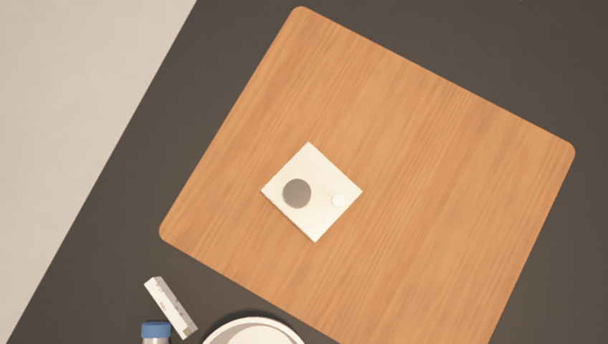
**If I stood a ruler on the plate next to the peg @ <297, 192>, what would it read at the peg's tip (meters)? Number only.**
0.022

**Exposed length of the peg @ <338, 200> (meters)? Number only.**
0.010

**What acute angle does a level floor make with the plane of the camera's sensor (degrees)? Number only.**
11

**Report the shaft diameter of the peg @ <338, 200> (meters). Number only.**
0.014

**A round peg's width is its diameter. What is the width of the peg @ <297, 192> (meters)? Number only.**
0.030

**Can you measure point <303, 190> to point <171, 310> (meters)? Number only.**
0.191

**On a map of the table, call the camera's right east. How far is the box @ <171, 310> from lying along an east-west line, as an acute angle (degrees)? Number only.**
52

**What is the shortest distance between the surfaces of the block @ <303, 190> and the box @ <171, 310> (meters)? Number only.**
0.150

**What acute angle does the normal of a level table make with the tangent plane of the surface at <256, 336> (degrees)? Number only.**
90

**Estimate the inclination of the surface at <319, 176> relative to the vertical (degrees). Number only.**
90

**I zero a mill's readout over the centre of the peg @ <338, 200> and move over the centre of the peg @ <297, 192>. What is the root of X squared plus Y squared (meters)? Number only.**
0.045

